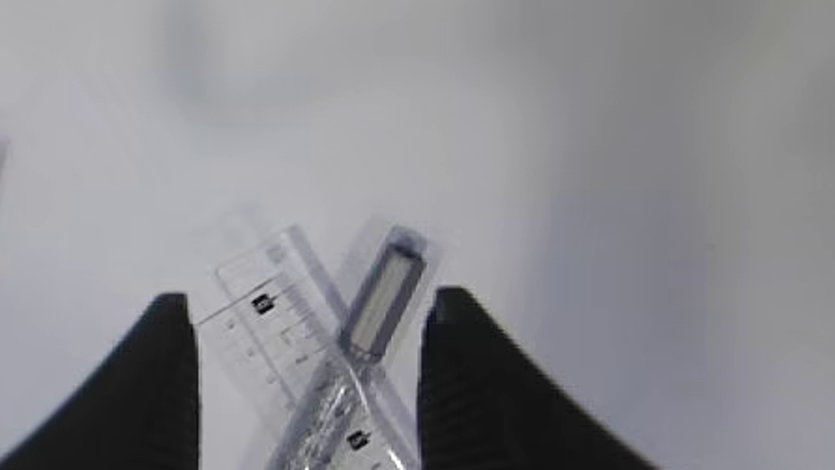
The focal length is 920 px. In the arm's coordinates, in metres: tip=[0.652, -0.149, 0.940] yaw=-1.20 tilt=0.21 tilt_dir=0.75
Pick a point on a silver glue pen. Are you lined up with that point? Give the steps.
Silver glue pen: pixel (317, 429)
Spot straight below the gripper: (337, 100)
Error right in the image ≈ -0.004 m
Error up in the image ≈ -0.092 m
Image right, in the arm's axes = (cos(yaw), sin(yaw)) = (cos(-1.20), sin(-1.20)) = (0.362, -0.932)
Image up, in the arm's axes = (-sin(yaw), cos(yaw)) = (0.932, 0.362)
Move = error right * image right + error up * image up = -0.004 * (0.362, -0.932) + (-0.092) * (0.932, 0.362) = (-0.087, -0.030) m
Goal = tip + move = (0.652, -0.149) + (-0.087, -0.030) = (0.565, -0.179) m
Length of the move = sqrt((-0.087)^2 + (-0.030)^2) = 0.092 m
Lined up (within 0.02 m)? 0.092 >= 0.02, so no
